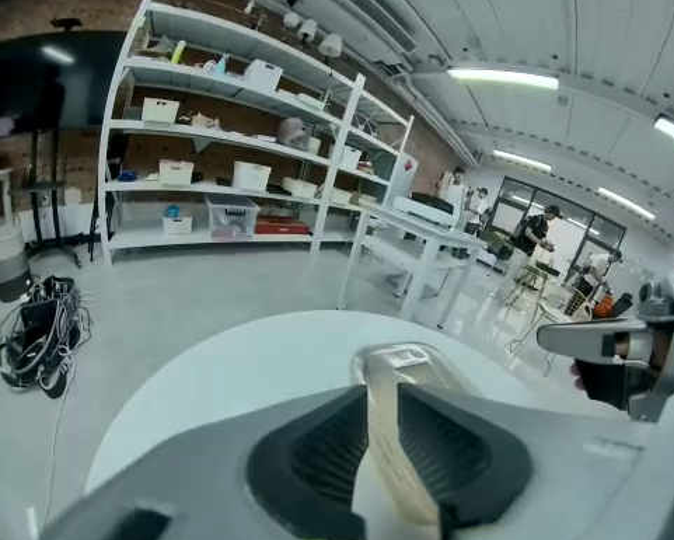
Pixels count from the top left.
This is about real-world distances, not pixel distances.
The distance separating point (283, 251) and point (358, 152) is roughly 1.36m.
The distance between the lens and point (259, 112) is 1.93m.
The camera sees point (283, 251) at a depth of 2.23m.
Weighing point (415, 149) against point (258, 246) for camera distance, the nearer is point (258, 246).
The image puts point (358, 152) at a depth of 2.20m.
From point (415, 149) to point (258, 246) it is 3.28m.
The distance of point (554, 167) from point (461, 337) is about 4.68m.
